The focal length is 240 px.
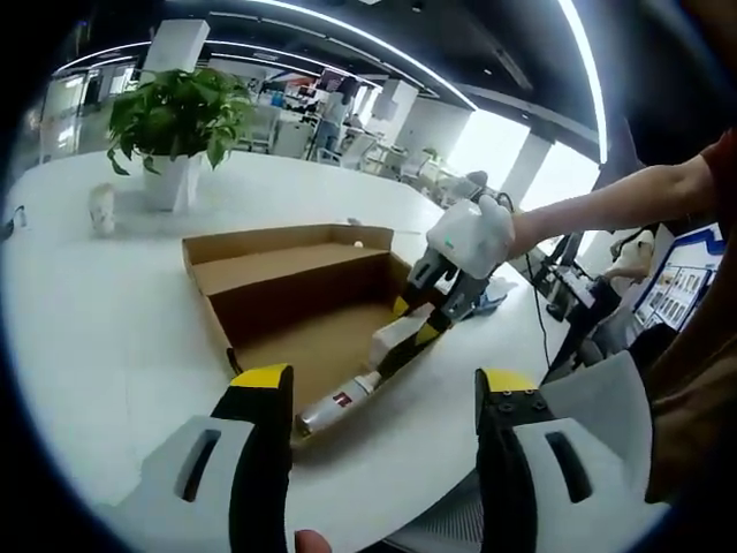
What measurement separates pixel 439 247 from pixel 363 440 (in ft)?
0.730

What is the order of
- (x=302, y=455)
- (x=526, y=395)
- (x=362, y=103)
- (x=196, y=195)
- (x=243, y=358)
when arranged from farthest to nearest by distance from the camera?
(x=362, y=103) > (x=196, y=195) > (x=243, y=358) > (x=302, y=455) > (x=526, y=395)

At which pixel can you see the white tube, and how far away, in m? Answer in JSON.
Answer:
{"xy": [341, 399], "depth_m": 0.225}

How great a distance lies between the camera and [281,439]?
69 mm

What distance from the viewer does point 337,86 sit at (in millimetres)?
2623

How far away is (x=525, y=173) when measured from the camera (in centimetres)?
440.5

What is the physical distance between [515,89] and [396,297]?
5.302 metres

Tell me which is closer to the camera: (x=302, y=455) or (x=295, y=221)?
(x=302, y=455)

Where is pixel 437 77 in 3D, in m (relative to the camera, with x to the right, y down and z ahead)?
(1.262, -4.152, 4.027)

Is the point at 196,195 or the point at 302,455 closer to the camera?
the point at 302,455

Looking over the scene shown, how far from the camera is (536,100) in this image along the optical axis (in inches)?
124.45

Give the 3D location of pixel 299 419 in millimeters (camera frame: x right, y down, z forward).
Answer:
(-77, 147, 194)

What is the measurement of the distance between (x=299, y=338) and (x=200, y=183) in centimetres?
53.6

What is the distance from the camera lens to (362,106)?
5.424 m

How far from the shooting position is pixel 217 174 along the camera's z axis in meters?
0.580

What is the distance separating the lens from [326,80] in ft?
8.394

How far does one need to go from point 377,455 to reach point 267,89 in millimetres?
6746

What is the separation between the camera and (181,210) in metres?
0.386

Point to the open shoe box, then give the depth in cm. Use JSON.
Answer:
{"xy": [302, 302], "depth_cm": 30.3}
